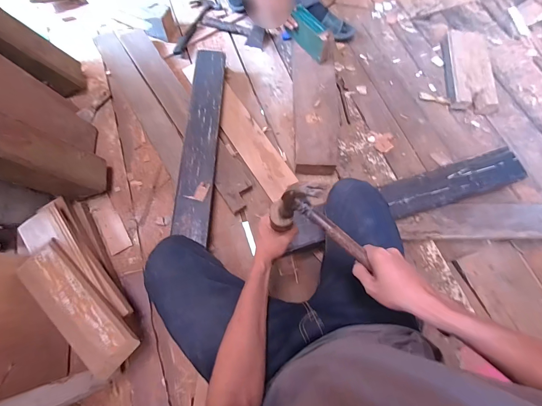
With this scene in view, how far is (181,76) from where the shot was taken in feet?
3.381

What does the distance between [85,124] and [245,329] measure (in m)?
0.831

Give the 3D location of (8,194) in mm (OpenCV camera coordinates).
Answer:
(-685, -22, 737)

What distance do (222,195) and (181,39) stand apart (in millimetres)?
651

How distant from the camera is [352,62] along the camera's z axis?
3.590 feet

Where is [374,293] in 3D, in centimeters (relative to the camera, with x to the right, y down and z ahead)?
(14.7, 12.8, 41.8)

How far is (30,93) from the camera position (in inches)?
28.69

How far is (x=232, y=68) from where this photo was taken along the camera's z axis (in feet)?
3.506

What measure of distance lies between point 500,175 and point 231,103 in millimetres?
841

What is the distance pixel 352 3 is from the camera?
121.6 cm

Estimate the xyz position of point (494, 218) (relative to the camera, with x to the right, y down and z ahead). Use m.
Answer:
(0.619, 0.041, 0.815)

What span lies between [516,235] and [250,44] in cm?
107.3

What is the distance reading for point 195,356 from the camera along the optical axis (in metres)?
0.521

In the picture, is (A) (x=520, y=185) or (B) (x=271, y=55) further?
(B) (x=271, y=55)

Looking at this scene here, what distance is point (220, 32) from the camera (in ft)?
3.646

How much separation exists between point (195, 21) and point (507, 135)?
122.8 cm

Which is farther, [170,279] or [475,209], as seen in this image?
[475,209]

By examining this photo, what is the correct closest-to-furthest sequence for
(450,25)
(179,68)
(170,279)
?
(170,279)
(179,68)
(450,25)

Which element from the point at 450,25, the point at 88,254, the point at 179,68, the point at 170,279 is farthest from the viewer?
the point at 450,25

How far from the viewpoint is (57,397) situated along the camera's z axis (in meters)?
0.544

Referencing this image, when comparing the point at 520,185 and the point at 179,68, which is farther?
the point at 179,68

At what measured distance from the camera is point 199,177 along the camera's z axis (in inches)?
32.94

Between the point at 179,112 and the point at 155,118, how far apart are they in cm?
8.3
